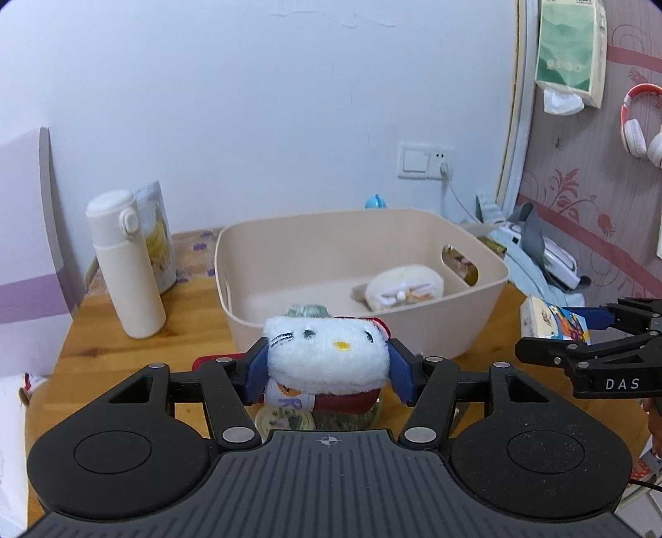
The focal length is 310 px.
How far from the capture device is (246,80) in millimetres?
495

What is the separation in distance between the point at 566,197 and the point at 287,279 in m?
0.770

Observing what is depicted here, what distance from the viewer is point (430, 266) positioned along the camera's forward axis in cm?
43.6

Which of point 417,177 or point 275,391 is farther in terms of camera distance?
point 417,177

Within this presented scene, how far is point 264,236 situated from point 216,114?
1.043 ft

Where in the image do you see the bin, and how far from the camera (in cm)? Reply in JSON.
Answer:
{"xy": [455, 327], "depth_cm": 28.1}

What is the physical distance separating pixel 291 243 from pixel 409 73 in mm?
511

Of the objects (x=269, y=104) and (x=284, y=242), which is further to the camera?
(x=269, y=104)

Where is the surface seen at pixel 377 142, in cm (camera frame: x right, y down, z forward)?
(10.7, -29.3, 65.4)

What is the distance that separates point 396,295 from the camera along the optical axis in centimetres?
37.9

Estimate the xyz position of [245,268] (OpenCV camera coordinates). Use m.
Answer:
(-0.108, -0.005, 0.388)

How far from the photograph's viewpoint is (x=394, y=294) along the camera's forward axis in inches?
14.90

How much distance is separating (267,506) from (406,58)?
2.492 feet

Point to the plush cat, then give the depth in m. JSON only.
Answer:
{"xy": [327, 352], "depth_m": 0.130}

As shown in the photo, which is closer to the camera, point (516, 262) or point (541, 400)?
point (541, 400)

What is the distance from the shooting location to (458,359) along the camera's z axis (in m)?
0.341

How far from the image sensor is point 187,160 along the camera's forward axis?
1.756ft

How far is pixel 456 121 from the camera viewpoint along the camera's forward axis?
686 millimetres

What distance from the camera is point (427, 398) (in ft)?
0.252
